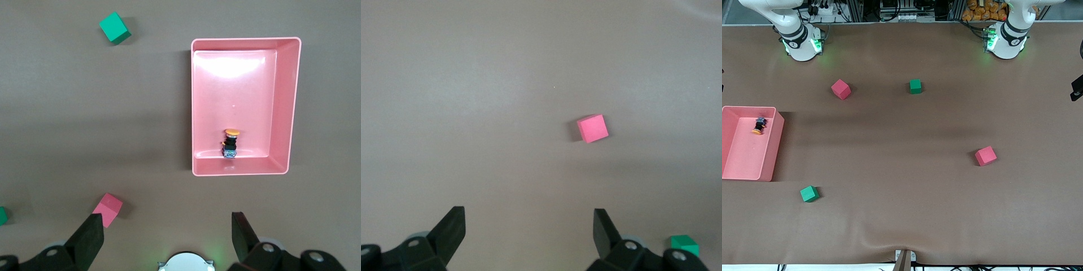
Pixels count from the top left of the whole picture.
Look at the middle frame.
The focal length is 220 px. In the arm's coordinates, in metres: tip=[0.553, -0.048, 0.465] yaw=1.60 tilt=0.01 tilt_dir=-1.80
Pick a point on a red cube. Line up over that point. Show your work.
Red cube: at (592, 128)
Going straight down, the gripper lands at: (541, 145)
Gap right in the image ≈ 0.133 m
Gap up in the image ≈ 0.051 m
Image right, in the arm's axes = (cos(yaw), sin(yaw)) = (cos(1.60), sin(1.60)) = (-0.029, 1.000)
Image up, in the arm's axes = (-sin(yaw), cos(yaw)) = (-1.000, -0.029)
Move = gap right × image right + gap up × image up = 0.133 × (-0.029, 1.000) + 0.051 × (-1.000, -0.029) = (-0.055, 0.132) m
New position = tip + move = (0.553, -0.048) + (-0.055, 0.132) = (0.498, 0.084) m
Length of the move = √((-0.055)² + 0.132²) = 0.143 m
Lined up before the move (within 0.02 m)? 0.143 ≥ 0.02, so no
